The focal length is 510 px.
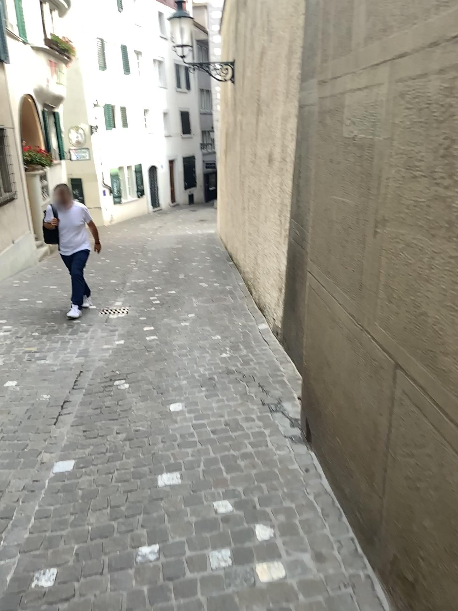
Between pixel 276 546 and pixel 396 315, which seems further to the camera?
pixel 276 546

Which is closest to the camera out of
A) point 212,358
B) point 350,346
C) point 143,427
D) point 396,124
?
point 396,124

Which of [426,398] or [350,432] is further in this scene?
[350,432]

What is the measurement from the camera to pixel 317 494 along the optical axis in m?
2.33

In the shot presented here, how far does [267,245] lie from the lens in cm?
488

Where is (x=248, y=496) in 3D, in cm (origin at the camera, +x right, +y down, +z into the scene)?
(9, 92, 236)

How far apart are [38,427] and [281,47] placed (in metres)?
3.47

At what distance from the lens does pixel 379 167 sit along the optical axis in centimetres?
165

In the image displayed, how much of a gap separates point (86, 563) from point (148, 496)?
46 cm

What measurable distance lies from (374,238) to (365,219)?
111 millimetres

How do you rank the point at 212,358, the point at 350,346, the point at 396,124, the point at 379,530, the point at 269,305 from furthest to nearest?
1. the point at 269,305
2. the point at 212,358
3. the point at 350,346
4. the point at 379,530
5. the point at 396,124

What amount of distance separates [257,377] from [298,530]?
1714 mm

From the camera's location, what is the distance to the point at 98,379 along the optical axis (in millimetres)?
4004

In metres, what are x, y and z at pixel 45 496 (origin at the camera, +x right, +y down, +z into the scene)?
(-0.90, 0.97, 2.49)

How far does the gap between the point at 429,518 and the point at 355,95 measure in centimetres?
142

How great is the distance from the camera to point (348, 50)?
190cm

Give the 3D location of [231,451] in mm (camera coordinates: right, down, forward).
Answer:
(18, 829, 2758)

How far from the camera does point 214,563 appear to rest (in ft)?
6.43

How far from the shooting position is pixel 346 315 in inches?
81.5

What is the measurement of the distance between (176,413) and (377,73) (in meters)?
2.35

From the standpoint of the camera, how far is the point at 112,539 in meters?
2.14

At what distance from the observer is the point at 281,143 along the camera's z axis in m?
4.25

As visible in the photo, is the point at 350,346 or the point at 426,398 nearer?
the point at 426,398
